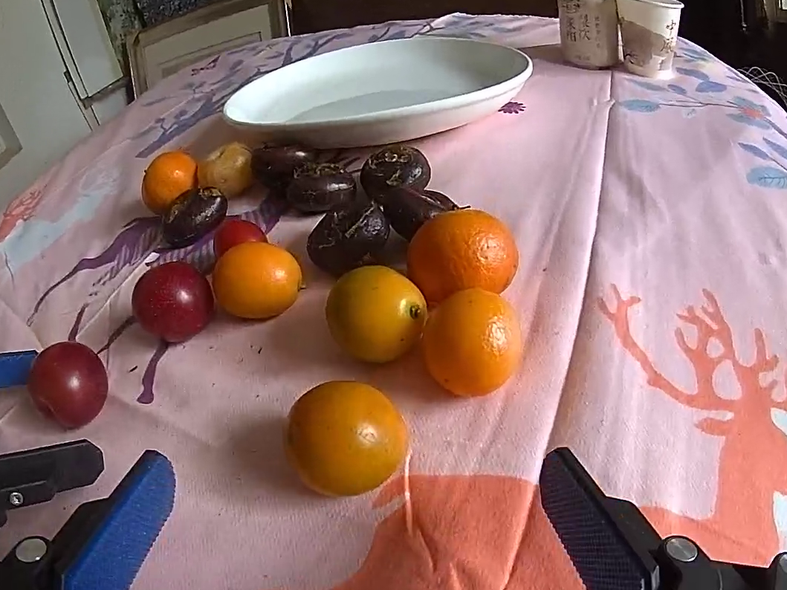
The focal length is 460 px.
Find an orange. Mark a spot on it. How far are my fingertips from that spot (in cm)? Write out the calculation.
Where the fingertips would meet: pixel (362, 452), depth ~ 12.9 cm
Orange: pixel (473, 333), depth ~ 14.3 cm
Ahead = object depth - fingertip depth = 14.3 - 12.9 = 1.4 cm
Right of the fingertips ~ 3.6 cm
Down from the fingertips ~ -3.4 cm
Straight-line distance = sqrt(ahead**2 + right**2 + down**2) = sqrt(1.4**2 + 3.6**2 + (-3.4)**2) = 5.1 cm
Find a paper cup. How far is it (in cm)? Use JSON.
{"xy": [651, 18], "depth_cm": 28.6}
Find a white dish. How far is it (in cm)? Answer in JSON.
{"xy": [391, 91], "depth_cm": 36.9}
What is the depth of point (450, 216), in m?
0.17
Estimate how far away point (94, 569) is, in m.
0.07
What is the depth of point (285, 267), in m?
0.20
